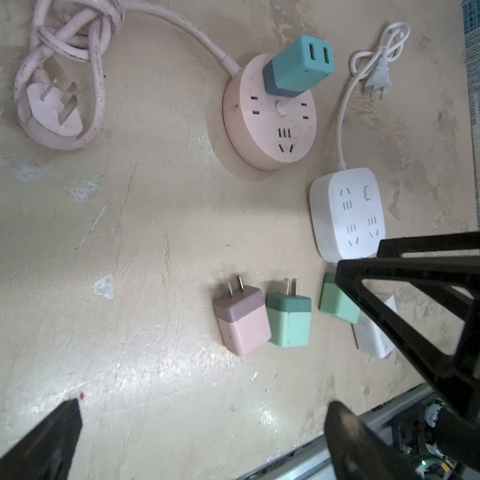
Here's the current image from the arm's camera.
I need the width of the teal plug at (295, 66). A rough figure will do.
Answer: 40 mm
